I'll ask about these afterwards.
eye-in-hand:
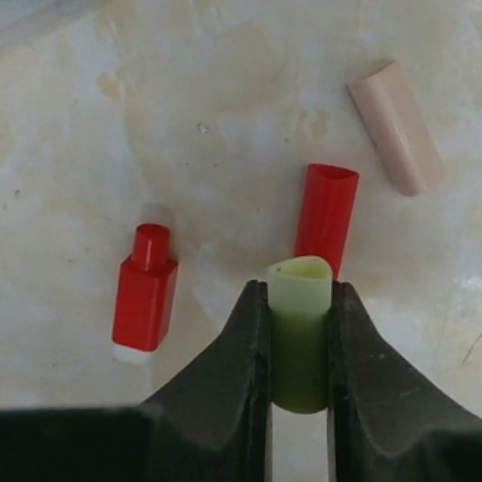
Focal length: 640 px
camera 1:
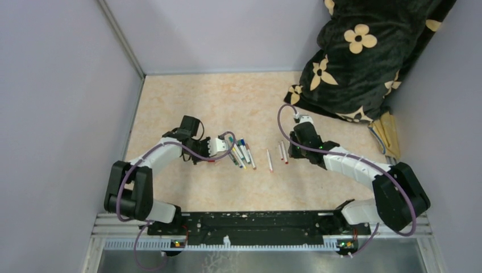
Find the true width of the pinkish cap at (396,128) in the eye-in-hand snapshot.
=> 0.013 m
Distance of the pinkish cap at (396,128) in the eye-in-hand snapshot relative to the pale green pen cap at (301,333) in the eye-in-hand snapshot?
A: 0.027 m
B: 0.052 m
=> B
